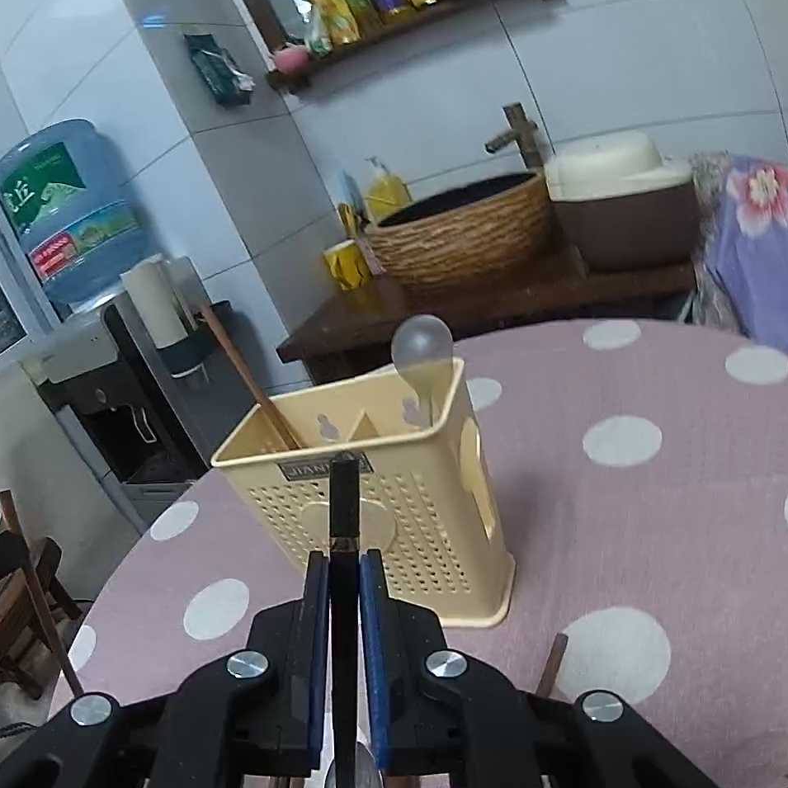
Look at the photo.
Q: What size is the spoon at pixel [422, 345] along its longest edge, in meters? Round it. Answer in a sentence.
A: In real life, the spoon at pixel [422, 345] is about 0.06 m long.
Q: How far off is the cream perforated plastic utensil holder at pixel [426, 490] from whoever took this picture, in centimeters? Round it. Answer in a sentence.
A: The cream perforated plastic utensil holder at pixel [426, 490] appears at a camera distance of 24 cm.
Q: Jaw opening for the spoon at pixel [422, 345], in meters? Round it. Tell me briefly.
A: Measured across, the spoon at pixel [422, 345] comes to 0.03 m.
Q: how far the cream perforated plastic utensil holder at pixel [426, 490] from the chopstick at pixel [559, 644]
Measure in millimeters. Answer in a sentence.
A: The distance separating the cream perforated plastic utensil holder at pixel [426, 490] and the chopstick at pixel [559, 644] is roughly 130 mm.
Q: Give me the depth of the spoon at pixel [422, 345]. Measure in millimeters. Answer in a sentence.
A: Relative to the camera, the spoon at pixel [422, 345] sits at a depth of 274 mm.
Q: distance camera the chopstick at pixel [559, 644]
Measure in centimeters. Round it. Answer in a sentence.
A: The distance from the camera to the chopstick at pixel [559, 644] is 26 cm.
